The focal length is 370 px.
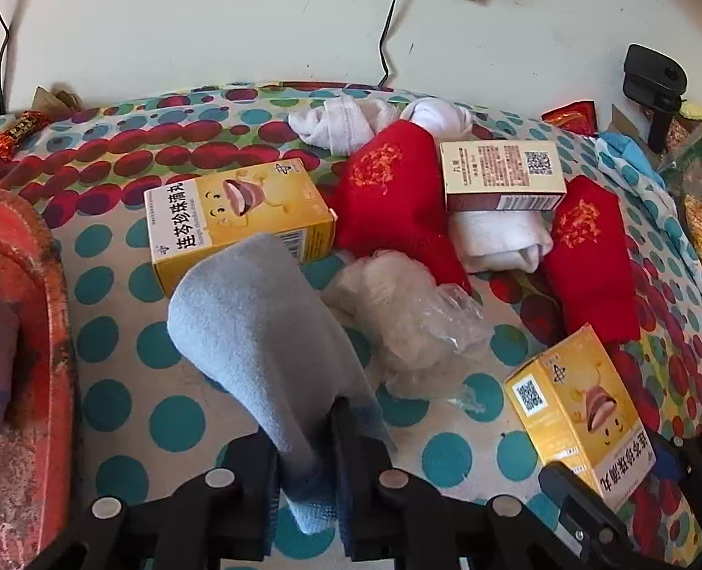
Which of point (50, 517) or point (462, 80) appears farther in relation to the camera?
point (462, 80)

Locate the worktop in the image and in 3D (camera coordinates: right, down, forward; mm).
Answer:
(166, 415), at (-75, 54, 133)

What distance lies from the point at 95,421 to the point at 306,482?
101mm

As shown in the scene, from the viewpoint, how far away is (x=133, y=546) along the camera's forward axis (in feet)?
0.175

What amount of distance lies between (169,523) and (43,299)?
162 millimetres

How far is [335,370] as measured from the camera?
117 mm

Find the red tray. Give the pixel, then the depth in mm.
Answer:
(51,277), 115 mm

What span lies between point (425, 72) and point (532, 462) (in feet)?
1.106

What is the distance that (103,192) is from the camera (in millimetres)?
197

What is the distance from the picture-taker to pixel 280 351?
106 millimetres

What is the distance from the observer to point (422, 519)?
2.50 inches

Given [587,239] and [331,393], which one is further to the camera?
[587,239]

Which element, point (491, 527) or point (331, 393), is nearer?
point (491, 527)

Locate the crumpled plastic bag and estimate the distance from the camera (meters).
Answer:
[407, 313], 0.142 meters

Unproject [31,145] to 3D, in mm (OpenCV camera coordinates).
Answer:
(-270, -130, 214)

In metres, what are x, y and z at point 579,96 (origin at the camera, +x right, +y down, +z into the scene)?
(0.284, -0.230, 0.346)

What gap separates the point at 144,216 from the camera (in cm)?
19.0

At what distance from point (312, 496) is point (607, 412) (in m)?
0.138

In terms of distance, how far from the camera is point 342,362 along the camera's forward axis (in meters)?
0.120

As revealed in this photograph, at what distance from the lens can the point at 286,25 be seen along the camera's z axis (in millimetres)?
257
